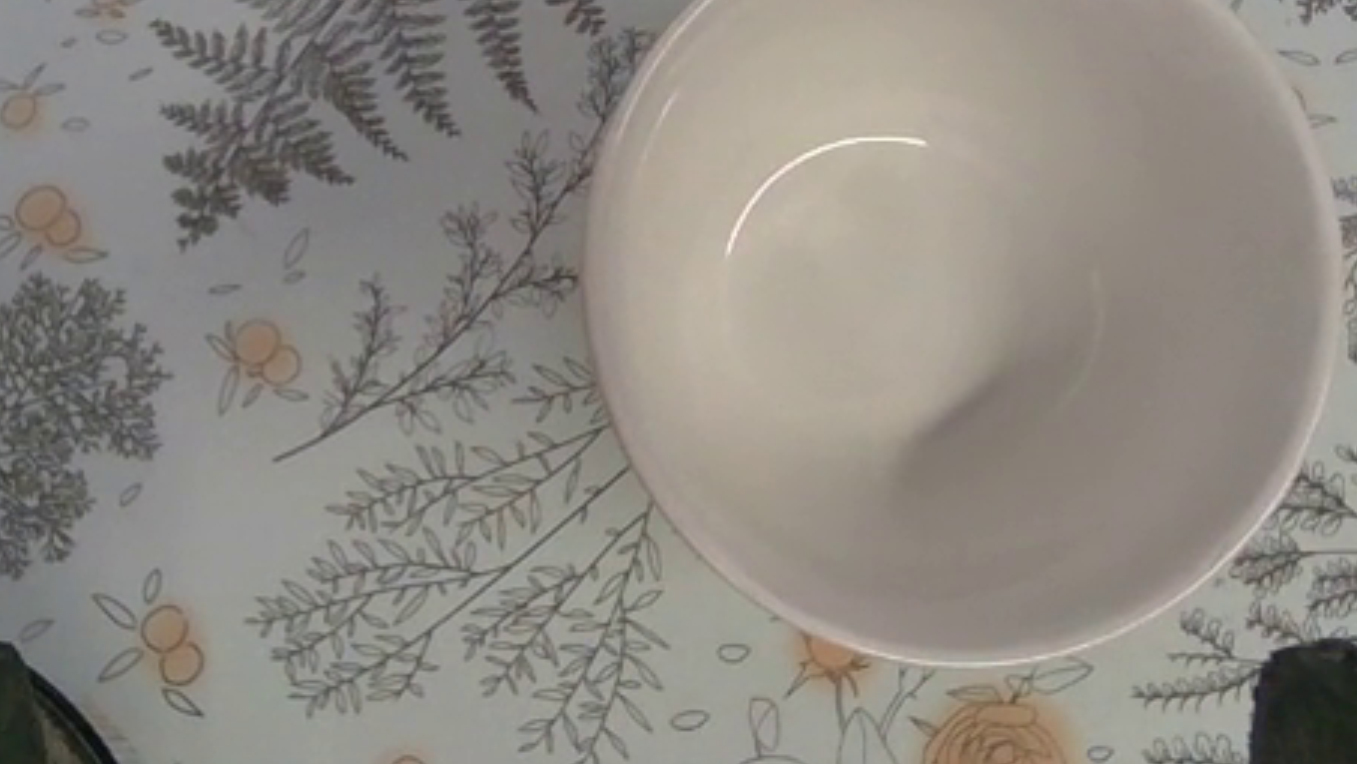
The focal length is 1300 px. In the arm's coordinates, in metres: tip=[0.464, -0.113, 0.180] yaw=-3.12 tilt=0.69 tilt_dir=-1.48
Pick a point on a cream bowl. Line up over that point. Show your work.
Cream bowl: pixel (966, 241)
Where the gripper would land: (688, 639)
Error right in the picture ≈ 0.055 m
Error up in the picture ≈ 0.073 m
Picture right, in the arm's axes = (cos(yaw), sin(yaw)) = (cos(-3.12), sin(-3.12)) = (-1.000, -0.022)
Picture up, in the arm's axes = (-sin(yaw), cos(yaw)) = (0.022, -1.000)
Move = error right × picture right + error up × picture up = 0.055 × (-1.000, -0.022) + 0.073 × (0.022, -1.000) = (-0.053, -0.074) m
Goal = tip + move = (0.464, -0.113) + (-0.053, -0.074) = (0.411, -0.187) m
Length of the move = √((-0.053)² + (-0.074)²) = 0.091 m
Lined up already (within 0.02 m)? 0.091 ≥ 0.02, so no
